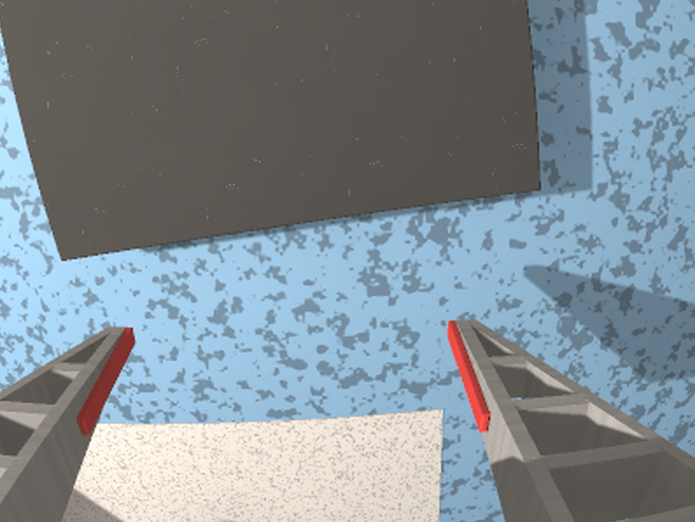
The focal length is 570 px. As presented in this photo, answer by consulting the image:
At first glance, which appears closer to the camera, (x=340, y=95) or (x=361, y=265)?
(x=340, y=95)

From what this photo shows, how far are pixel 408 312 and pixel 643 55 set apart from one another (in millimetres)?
165

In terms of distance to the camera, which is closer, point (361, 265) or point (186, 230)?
point (186, 230)

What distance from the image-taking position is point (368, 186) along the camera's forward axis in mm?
206

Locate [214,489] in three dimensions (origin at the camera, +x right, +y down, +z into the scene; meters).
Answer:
(-0.079, 0.137, 0.318)

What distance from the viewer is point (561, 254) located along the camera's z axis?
262 millimetres

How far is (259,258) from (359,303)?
0.169ft

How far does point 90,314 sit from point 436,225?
0.177 metres

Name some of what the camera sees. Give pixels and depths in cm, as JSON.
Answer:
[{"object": "box", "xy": [265, 81], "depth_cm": 19.0}]

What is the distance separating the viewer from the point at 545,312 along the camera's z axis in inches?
10.80

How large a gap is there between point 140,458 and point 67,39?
0.770 ft

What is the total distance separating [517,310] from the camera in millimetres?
274

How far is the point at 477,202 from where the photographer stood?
0.251 m

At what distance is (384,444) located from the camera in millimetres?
304

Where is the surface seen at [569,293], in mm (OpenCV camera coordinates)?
(111, 16, 270)

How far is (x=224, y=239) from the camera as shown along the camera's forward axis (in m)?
0.256

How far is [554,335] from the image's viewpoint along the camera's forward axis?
28.0 cm
